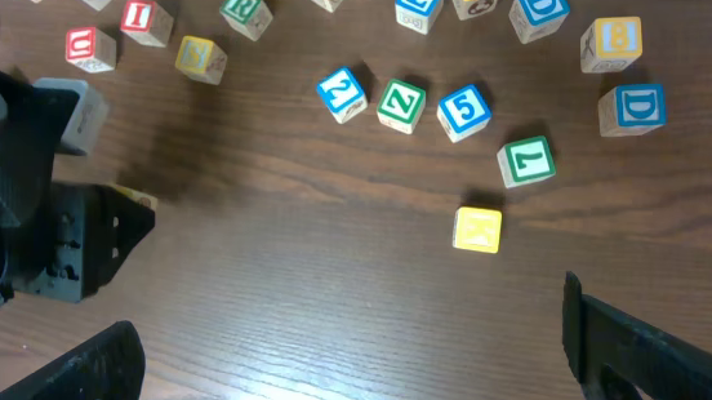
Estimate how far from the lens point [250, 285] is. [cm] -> The depth at point [250, 285] is 36.0 centimetres.
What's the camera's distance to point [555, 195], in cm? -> From the viewpoint of this photo, point [555, 195] is 33.3 centimetres away.
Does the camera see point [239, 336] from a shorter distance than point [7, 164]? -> no
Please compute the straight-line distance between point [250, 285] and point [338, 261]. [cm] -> A straight line from point [250, 285] to point [338, 261] would be 8.0 centimetres long.
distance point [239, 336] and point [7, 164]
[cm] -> The segment joining point [239, 336] and point [7, 164] has a length of 21.7 centimetres.
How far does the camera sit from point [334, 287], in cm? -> From the look of it, point [334, 287] is 35.0 centimetres from the camera.
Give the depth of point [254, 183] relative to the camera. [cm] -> Relative to the camera, point [254, 183] sits at a depth of 36.8 centimetres.
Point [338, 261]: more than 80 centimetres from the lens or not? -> no
